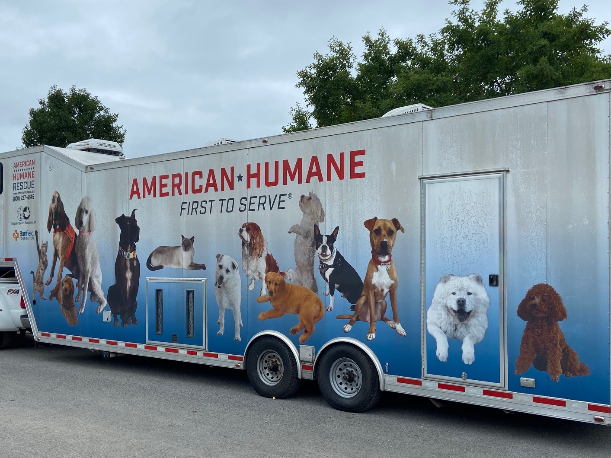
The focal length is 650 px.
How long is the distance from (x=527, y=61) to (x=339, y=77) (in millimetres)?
6160

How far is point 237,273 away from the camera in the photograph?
8.52m

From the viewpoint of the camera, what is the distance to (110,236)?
10.1m

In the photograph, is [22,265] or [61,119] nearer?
[22,265]

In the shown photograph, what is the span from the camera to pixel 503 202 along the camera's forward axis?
639 cm

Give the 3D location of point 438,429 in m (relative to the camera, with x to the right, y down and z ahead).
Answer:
(1.41, 2.13, 6.88)

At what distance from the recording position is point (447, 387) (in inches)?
261

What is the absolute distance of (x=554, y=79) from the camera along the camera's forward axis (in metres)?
14.2

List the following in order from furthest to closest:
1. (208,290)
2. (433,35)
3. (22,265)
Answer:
(433,35)
(22,265)
(208,290)

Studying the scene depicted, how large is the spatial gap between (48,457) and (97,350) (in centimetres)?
480

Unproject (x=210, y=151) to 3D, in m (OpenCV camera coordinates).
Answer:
(-1.30, -1.06, 8.97)

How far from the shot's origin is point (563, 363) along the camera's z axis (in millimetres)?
5957

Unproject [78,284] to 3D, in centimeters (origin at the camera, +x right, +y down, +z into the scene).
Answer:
(-376, 92, 1061)

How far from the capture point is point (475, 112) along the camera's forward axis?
6.67m

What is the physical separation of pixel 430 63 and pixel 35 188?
10548 millimetres

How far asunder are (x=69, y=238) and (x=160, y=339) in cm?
274

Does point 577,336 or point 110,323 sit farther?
point 110,323

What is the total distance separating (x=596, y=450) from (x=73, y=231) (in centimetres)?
829

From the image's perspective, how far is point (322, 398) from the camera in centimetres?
828

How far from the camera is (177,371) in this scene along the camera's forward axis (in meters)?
10.5

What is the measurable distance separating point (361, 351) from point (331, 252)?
3.94ft

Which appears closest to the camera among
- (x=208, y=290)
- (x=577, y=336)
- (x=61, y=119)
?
(x=577, y=336)

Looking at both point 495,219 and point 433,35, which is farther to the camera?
point 433,35
